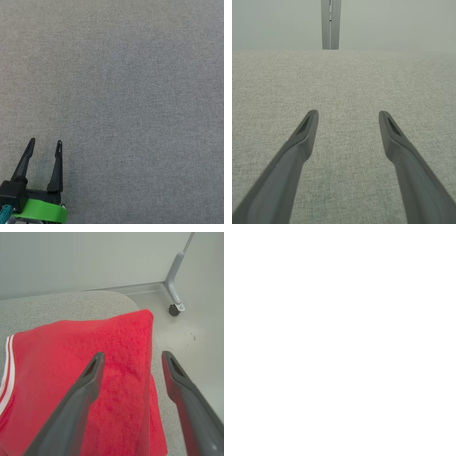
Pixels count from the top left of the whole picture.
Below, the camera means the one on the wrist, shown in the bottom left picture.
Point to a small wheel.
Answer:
[175, 309]

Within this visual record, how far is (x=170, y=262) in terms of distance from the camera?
2.232 ft

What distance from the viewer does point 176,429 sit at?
23.7 cm

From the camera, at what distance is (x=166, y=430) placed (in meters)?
0.23

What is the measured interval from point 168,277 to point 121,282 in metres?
0.26

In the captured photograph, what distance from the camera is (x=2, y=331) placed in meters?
0.28

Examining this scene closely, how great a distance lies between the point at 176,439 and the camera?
0.758 ft

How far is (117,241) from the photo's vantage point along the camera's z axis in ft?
1.70

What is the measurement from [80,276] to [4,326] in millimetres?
383

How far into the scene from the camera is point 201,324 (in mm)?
683

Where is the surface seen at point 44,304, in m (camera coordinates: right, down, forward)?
(-0.134, -0.078, 0.316)

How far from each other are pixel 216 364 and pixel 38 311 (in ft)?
2.14

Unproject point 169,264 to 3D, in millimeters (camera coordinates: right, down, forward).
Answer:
(264, -371, 683)

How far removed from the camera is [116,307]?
1.092 feet
